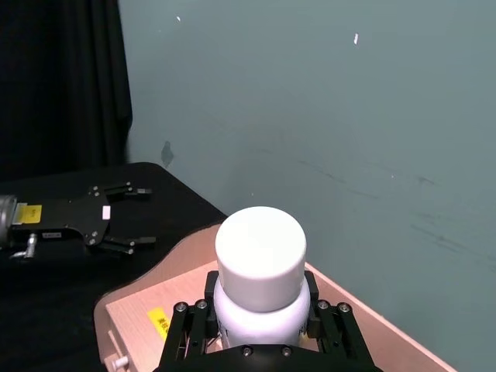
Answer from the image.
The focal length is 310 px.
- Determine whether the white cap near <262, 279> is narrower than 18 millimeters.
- no
